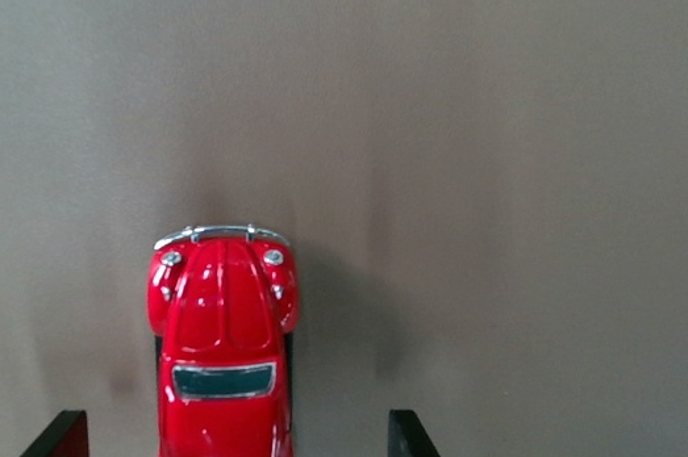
the tiny glossy red beetle toy near <224, 382> height off gripper centerline, wrist view: up: 1 inch
